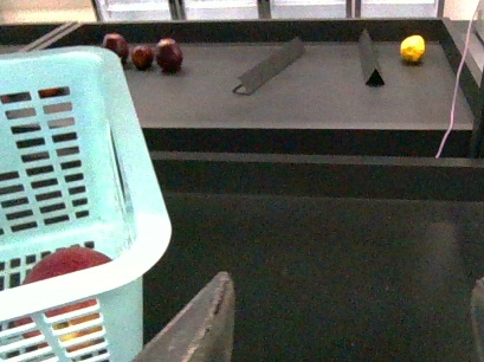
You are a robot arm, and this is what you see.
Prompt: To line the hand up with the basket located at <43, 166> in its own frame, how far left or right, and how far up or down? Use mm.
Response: You'd move 270 mm to the left and 140 mm down.

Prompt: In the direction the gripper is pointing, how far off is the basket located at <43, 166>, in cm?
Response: 32.4 cm along the approach axis.

